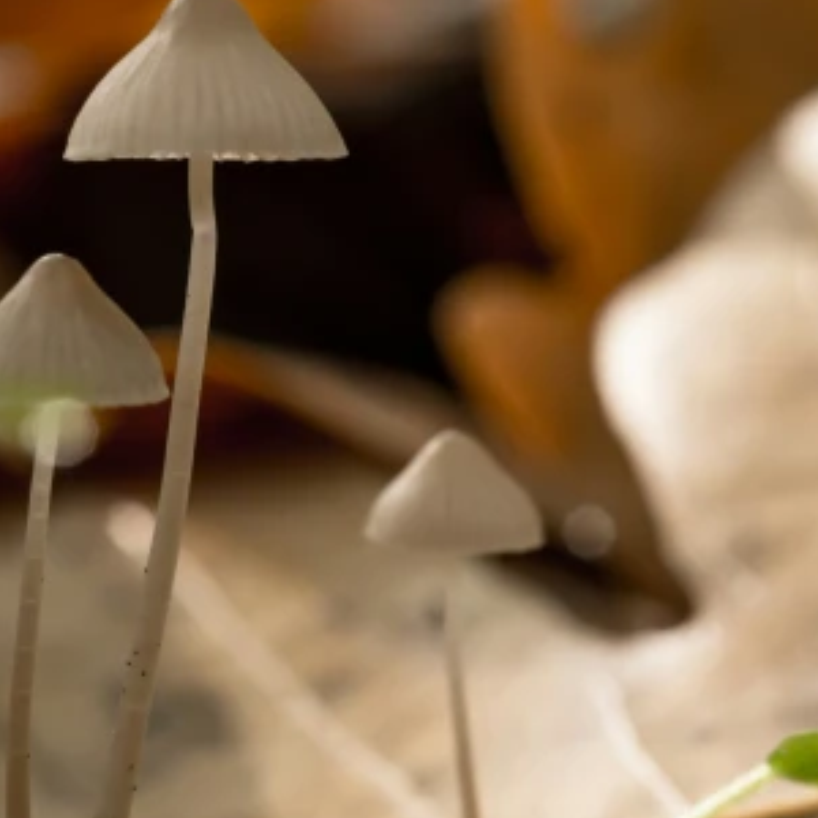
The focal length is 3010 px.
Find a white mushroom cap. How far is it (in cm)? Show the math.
Pixel: (203, 94)
Endpoints: (91, 94), (314, 94)
Apparent size = 314 - 91 = 223 px
True size ≈ 1.1 cm
Distance = focal length * true size / apparent size = 3010 * 1.1 / 223 = 14.8 cm
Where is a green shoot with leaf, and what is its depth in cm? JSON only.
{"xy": [789, 759], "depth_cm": 15.4}
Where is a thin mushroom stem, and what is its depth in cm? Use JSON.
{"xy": [154, 598], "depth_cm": 15.7}
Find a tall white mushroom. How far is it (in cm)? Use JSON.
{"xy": [194, 124], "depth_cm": 15.2}
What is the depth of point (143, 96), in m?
0.153
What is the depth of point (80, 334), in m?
0.153
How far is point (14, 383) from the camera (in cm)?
15.0
